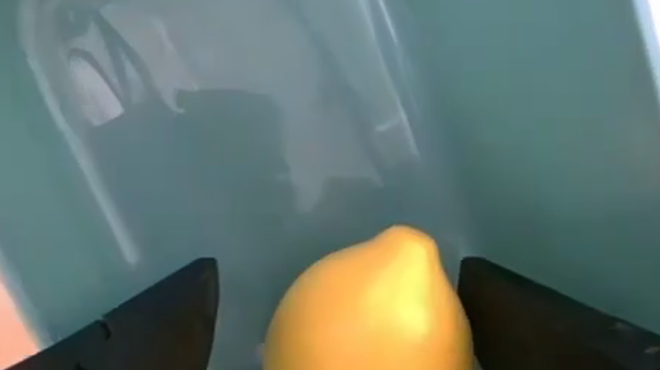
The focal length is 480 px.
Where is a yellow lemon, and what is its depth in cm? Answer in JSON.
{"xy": [366, 358], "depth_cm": 9.0}
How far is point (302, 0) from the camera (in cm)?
11.9
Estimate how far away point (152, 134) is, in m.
0.12
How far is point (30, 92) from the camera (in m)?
0.11
